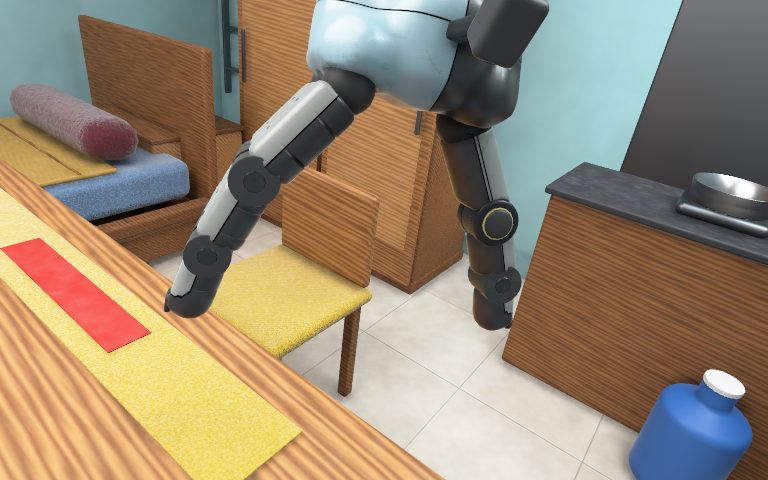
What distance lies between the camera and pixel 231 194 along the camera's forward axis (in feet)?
0.692

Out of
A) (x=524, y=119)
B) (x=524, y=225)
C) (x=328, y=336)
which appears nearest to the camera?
(x=328, y=336)

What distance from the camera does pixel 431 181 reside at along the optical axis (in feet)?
7.161

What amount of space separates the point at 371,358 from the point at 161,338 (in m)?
1.206

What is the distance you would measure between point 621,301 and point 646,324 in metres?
0.110

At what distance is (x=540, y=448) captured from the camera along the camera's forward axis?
1.682 meters

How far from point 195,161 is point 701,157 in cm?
242.3

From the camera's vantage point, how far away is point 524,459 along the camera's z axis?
1.633 metres

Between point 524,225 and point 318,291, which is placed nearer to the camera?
point 318,291

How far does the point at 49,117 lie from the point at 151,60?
55.6cm

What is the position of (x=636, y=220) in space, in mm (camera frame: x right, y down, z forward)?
(831, -64, 1544)

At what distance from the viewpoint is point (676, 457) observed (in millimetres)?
1464

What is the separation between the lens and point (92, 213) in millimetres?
2097

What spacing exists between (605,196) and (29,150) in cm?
252.4

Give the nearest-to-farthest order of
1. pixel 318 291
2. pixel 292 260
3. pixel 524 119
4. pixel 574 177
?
pixel 318 291
pixel 292 260
pixel 574 177
pixel 524 119

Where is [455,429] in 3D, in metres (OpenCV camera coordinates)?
(0.261, 0.692, 1.712)

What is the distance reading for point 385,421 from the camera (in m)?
1.707

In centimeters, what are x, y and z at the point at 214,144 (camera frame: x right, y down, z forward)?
(-86.3, -48.6, 238.8)

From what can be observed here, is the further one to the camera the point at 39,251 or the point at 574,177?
the point at 574,177

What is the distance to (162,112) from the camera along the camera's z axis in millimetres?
2517

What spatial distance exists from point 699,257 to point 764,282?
0.176 meters

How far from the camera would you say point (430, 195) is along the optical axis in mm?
2227
